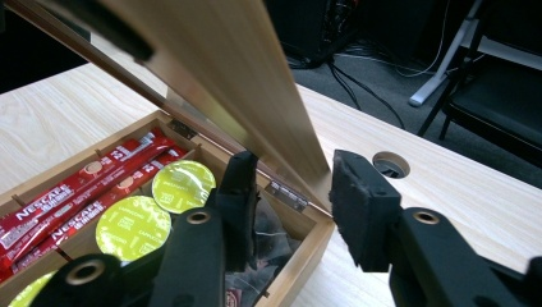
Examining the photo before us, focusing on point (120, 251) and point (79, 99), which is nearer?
point (120, 251)

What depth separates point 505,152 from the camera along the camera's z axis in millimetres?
1344

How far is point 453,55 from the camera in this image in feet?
5.302

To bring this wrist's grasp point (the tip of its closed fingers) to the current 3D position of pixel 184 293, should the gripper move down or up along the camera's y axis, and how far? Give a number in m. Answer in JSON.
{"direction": "down", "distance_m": 0.017}

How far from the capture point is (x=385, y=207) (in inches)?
2.77

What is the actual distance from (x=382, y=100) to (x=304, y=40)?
0.587 meters

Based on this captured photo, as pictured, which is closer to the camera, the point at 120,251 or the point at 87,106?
the point at 120,251

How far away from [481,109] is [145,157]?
0.989 meters

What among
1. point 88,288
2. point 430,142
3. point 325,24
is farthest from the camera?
point 325,24

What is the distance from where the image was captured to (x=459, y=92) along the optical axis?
92.1cm

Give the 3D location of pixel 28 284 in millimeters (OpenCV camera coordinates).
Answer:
(-167, 91, 191)

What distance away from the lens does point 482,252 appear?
0.958 feet

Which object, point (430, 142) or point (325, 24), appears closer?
point (430, 142)

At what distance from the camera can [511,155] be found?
1333 mm

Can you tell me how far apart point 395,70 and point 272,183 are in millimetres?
1898

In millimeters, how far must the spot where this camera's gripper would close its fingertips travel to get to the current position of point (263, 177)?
142

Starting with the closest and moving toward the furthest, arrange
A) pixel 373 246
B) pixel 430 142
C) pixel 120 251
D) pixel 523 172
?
pixel 373 246, pixel 120 251, pixel 430 142, pixel 523 172

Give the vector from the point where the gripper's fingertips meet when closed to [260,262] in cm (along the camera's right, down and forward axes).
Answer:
(-1.7, 7.9, 10.5)

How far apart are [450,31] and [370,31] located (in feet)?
1.554

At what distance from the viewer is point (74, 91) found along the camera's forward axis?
0.460 meters

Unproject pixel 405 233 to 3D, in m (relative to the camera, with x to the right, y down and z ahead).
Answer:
(0.031, 0.019, 0.064)

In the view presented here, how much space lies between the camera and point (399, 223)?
2.70 inches

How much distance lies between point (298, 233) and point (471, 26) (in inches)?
70.66

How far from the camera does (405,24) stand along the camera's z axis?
1561mm

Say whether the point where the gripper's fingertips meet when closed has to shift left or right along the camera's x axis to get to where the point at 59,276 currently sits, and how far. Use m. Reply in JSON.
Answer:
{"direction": "left", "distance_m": 0.049}

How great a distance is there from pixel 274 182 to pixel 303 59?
1680 millimetres

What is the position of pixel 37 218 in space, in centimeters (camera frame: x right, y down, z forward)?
(-17.8, 5.0, 21.1)
